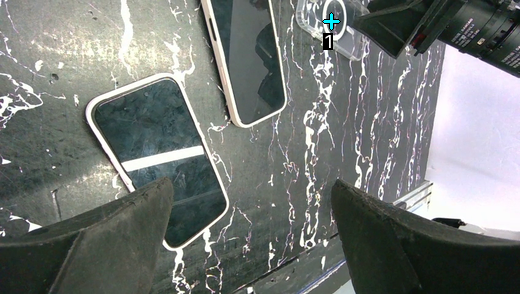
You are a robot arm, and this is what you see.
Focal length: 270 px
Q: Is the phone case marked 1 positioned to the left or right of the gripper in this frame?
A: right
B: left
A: A
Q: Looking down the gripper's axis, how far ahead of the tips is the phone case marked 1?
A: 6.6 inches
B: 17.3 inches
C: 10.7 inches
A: C
